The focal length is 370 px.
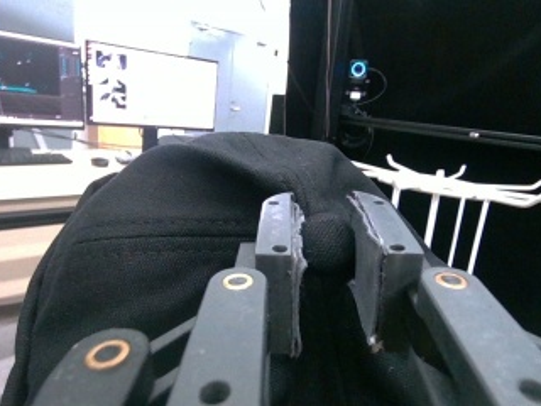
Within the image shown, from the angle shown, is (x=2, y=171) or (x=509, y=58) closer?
(x=509, y=58)

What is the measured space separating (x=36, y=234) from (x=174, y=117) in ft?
3.372

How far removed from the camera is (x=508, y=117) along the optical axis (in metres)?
1.137

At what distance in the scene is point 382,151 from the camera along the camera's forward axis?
156.9cm

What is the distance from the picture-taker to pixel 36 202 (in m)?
1.237

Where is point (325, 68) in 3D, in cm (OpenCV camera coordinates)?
(25.6, -62.3, 169.0)

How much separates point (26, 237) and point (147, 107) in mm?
964

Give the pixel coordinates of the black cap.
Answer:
[181, 220]

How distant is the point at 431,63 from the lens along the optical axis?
135.1 cm

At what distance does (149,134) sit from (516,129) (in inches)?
67.73

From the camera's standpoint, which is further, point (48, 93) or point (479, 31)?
point (48, 93)

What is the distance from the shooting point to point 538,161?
1.068m

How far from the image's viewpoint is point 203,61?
213.1 cm

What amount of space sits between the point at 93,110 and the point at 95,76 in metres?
0.161

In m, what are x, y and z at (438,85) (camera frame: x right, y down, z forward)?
(0.625, -0.436, 1.331)

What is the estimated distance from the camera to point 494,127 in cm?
117.1

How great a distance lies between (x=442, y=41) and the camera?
130.6 cm

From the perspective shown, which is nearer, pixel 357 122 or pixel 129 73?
pixel 357 122
